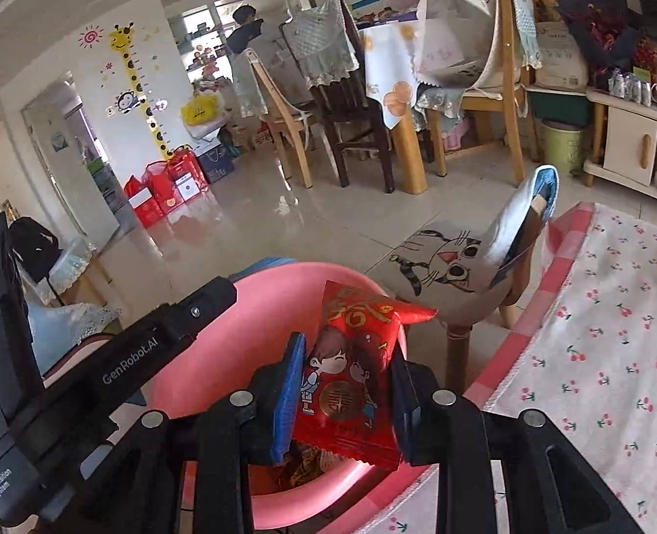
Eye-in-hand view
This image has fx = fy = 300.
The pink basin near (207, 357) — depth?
Approx. 27.8cm

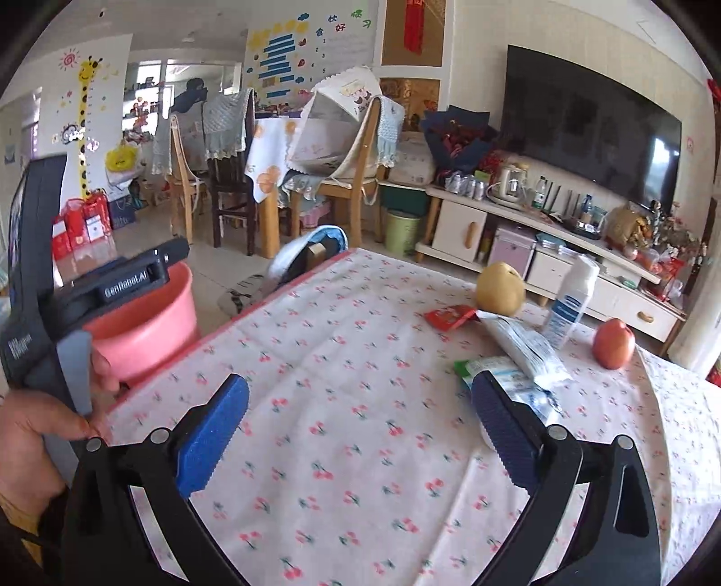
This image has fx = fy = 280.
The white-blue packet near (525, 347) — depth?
Approx. 29.4cm

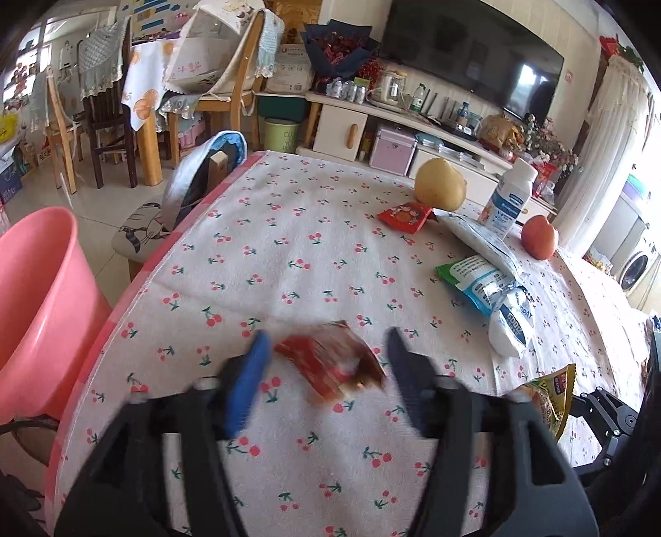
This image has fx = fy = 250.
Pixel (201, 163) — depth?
Approx. 34.4cm

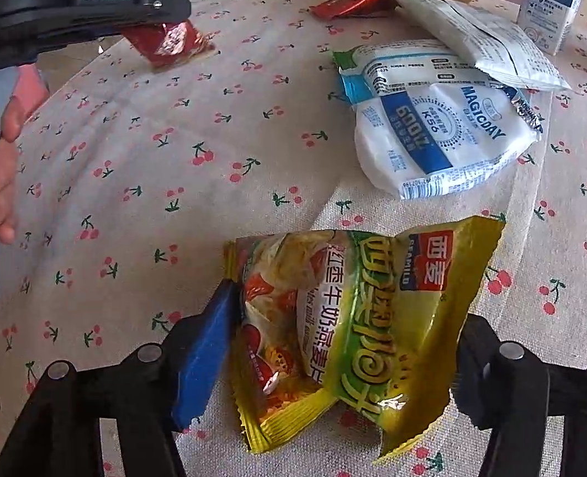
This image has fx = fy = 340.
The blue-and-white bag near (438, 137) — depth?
Approx. 13.3cm

